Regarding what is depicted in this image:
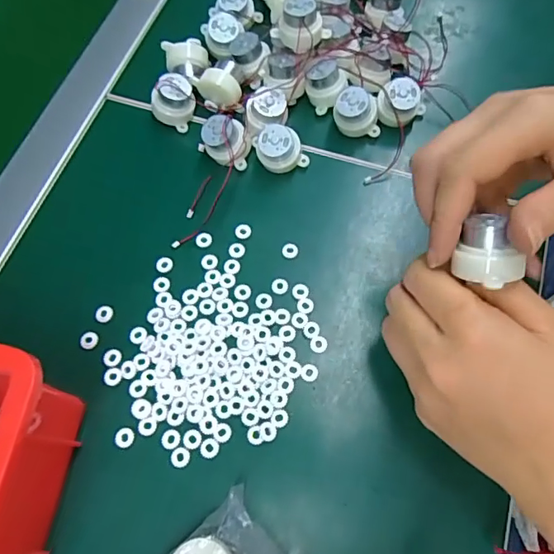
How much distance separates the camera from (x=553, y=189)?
20.3 cm

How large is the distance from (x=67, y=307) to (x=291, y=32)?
0.807 feet

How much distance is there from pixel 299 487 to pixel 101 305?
6.61 inches

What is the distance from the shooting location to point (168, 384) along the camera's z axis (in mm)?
294

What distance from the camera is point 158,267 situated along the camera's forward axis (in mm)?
325

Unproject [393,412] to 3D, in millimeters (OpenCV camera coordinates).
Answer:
(70, 81, 287)

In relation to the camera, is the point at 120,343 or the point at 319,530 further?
the point at 120,343

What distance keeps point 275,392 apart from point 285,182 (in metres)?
0.151

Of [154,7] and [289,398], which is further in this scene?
[154,7]

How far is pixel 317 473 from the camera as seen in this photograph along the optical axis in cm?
27.8

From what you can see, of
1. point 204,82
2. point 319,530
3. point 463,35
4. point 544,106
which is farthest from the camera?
point 463,35

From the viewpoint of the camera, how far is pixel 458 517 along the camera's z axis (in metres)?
0.266

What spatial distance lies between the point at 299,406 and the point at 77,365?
0.139 metres

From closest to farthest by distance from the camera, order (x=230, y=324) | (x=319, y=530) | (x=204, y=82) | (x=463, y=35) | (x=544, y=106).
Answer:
(x=544, y=106) < (x=319, y=530) < (x=230, y=324) < (x=204, y=82) < (x=463, y=35)

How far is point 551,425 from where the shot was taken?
0.204 metres

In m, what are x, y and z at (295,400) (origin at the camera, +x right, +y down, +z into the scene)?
(0.011, 0.074, 0.289)

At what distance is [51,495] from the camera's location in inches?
10.21

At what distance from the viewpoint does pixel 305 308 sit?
1.018ft

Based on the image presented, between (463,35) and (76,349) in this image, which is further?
(463,35)

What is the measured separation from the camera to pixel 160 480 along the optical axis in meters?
0.279

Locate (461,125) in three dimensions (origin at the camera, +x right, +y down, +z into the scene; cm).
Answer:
(8.7, -7.1, 22.1)

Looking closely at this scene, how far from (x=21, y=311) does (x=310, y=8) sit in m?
0.282

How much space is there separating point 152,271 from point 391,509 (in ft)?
0.678
